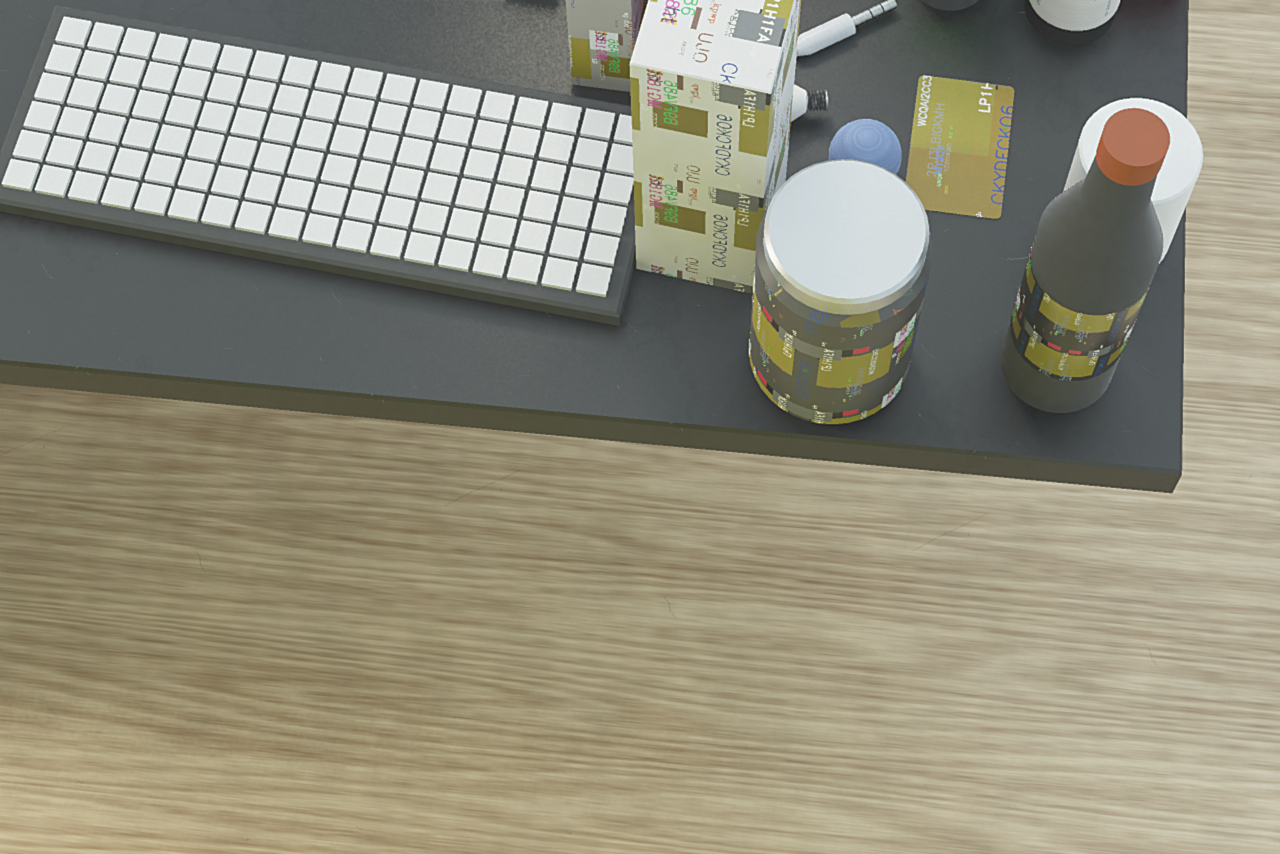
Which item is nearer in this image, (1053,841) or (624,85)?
(624,85)

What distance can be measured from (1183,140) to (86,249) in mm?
591

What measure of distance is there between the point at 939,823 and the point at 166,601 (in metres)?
0.664

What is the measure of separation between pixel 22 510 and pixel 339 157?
812 millimetres

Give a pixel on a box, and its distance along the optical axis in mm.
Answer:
(710, 132), 1098 mm

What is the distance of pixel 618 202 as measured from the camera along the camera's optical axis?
1246 mm

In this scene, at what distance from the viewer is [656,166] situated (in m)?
1.141

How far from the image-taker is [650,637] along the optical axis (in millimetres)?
1898

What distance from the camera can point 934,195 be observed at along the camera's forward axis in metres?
1.262

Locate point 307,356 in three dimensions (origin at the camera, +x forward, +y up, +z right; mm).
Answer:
(1229, 38, -179)

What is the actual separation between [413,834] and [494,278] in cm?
73.4

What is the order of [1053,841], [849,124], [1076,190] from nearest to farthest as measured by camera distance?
[1076,190], [849,124], [1053,841]

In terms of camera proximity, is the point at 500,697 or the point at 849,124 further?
the point at 500,697

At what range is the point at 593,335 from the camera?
123.2 cm

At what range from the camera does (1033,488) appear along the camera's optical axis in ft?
6.386

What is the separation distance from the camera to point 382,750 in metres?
1.862

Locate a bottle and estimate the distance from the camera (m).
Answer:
(1089, 271), 1.075 m

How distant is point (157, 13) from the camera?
1319 millimetres

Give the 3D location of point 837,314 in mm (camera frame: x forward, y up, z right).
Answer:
(1095, 54, 95)
